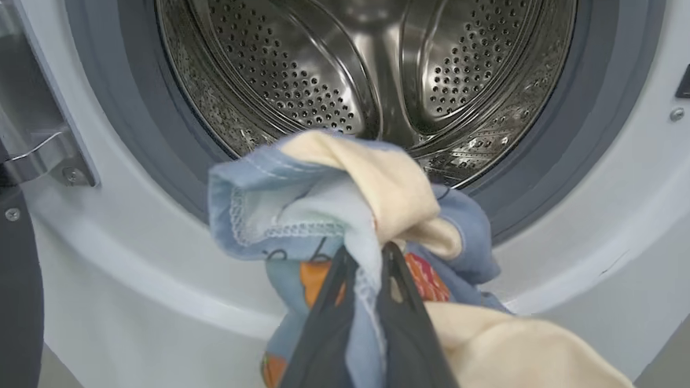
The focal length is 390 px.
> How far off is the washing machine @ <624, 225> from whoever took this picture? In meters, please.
0.267 metres
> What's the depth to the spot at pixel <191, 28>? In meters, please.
0.521 metres
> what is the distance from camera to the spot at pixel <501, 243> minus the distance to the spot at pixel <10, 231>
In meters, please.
0.078 metres
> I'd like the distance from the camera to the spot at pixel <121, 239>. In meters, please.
0.288 metres
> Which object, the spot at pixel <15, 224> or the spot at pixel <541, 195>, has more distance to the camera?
the spot at pixel <541, 195>
